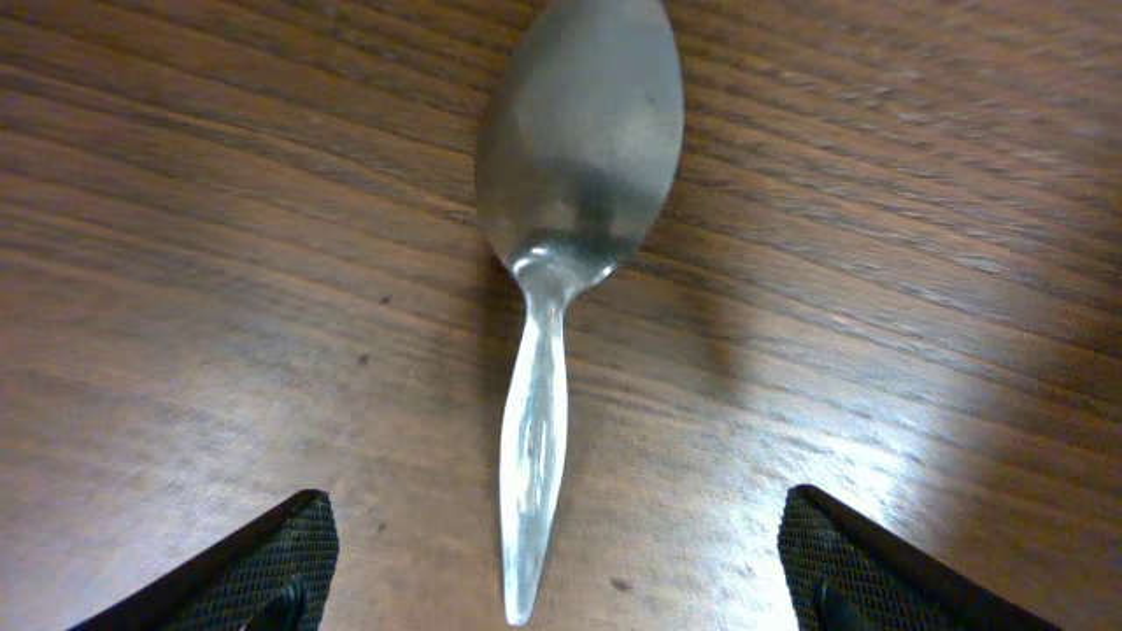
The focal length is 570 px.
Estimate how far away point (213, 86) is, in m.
0.091
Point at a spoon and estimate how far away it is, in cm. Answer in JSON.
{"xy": [579, 151], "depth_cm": 7.7}
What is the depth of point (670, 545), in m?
0.123
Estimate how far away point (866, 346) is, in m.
0.101
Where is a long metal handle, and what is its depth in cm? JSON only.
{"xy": [535, 418], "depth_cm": 10.1}
